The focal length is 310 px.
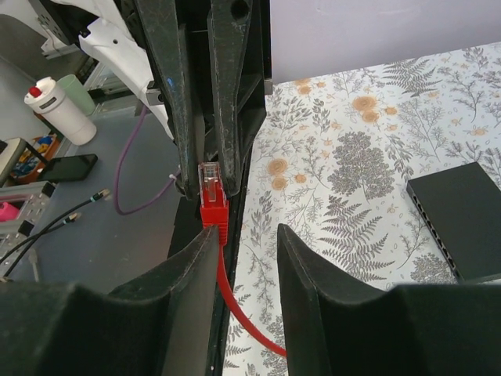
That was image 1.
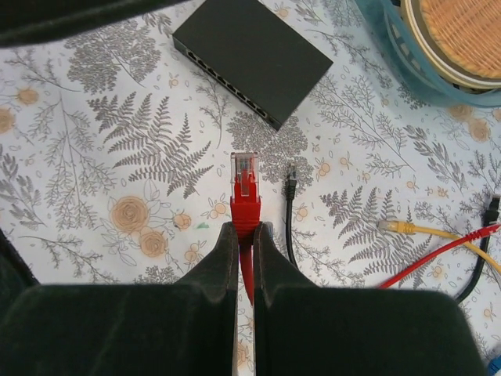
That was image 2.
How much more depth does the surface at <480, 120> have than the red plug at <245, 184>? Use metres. 0.262
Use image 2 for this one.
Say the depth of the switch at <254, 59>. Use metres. 0.344
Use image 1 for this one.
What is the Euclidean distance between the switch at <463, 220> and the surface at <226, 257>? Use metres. 0.343
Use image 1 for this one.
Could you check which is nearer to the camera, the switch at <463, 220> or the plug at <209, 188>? plug
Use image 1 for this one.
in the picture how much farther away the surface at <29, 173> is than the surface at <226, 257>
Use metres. 1.372
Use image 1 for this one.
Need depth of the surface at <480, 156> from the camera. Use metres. 0.472
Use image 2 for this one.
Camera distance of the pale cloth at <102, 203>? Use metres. 0.332
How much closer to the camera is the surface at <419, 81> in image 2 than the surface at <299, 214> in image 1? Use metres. 0.157
